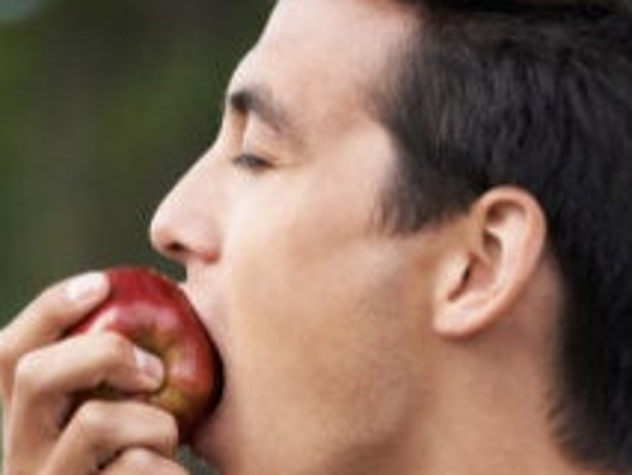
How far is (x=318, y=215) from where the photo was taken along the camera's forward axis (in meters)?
2.17

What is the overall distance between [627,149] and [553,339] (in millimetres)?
187

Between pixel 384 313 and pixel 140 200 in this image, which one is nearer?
pixel 384 313

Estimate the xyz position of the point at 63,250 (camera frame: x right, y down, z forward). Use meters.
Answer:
(-2.08, 0.11, 20.39)

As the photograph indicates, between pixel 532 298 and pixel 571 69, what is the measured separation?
0.20 metres

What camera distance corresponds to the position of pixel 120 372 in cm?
229

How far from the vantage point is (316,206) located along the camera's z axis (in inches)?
85.4

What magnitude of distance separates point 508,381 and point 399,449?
0.38 ft

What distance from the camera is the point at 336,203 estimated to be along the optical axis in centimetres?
216

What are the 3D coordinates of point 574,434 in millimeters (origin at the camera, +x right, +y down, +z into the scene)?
(225, 172, 2172)

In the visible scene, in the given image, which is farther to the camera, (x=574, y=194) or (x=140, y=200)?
(x=140, y=200)

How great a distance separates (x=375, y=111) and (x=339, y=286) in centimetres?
16

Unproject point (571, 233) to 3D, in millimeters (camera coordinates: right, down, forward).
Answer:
(216, -4, 2116)

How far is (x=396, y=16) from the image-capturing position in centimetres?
218

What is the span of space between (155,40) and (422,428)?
46.6ft

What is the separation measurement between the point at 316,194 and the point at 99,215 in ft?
50.7

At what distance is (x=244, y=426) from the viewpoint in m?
2.24

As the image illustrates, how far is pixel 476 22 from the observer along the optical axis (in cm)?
213

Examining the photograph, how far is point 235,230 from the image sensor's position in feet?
7.26

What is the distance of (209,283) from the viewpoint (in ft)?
7.46
